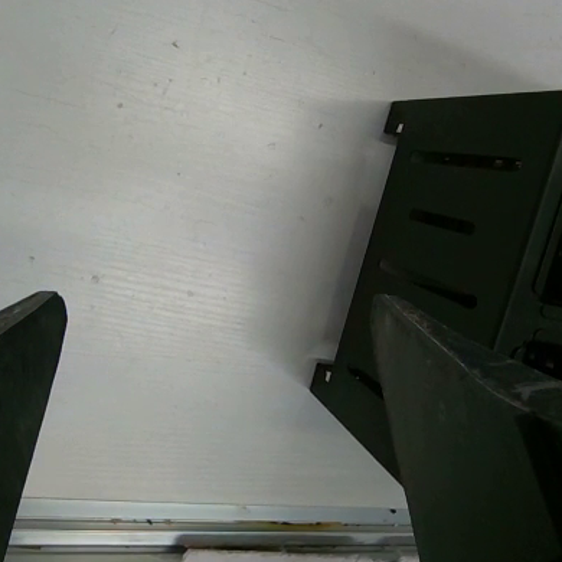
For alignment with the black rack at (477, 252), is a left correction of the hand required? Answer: no
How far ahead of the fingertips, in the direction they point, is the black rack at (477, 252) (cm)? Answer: 7.5 cm
